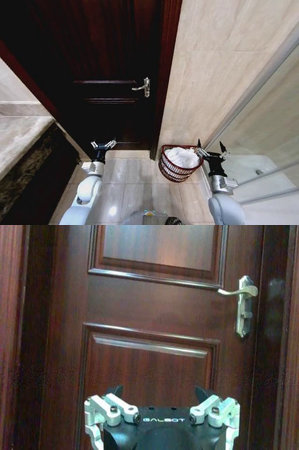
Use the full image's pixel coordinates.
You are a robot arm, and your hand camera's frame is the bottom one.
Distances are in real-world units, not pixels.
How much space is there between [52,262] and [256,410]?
28.92 inches

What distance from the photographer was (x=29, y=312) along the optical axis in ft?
1.399

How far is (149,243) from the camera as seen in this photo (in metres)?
0.507

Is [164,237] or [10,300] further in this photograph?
[164,237]

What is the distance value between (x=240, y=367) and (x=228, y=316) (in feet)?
0.429

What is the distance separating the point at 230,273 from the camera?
501 mm

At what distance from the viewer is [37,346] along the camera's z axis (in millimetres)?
464

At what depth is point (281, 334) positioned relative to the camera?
40.0cm

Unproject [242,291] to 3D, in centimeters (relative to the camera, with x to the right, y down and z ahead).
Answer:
(26.9, -10.4, 44.7)

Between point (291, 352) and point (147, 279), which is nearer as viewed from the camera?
point (291, 352)

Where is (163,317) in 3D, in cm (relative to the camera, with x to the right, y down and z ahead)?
(3.9, -5.3, 50.1)

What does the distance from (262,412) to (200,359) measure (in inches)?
8.11

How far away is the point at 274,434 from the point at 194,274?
40.5 cm

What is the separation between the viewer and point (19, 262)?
0.398 meters

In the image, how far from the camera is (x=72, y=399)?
19.67 inches

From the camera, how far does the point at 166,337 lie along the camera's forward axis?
50.0 cm
